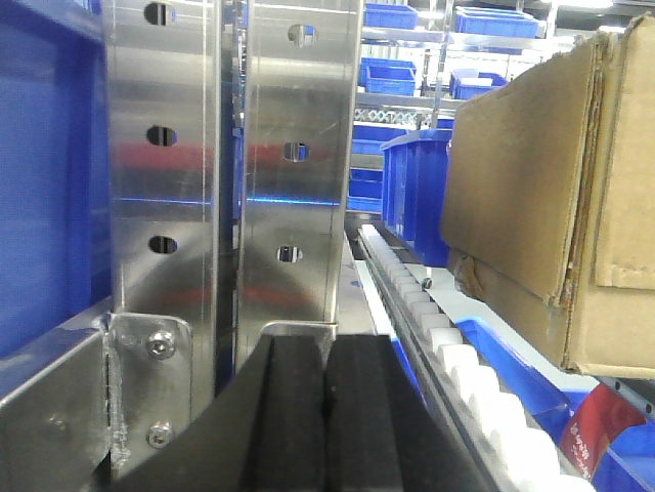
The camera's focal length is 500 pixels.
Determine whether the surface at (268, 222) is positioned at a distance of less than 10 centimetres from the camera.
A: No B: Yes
A
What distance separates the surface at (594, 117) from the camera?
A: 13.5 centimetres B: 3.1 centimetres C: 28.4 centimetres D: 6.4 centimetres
C
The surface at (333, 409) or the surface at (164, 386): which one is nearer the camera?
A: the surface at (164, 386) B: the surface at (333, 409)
B
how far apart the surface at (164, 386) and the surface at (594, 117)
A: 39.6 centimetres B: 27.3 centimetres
B
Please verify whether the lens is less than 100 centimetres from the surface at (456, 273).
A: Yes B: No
A
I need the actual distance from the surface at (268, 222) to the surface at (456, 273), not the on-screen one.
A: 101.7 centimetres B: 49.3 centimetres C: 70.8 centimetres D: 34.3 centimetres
D
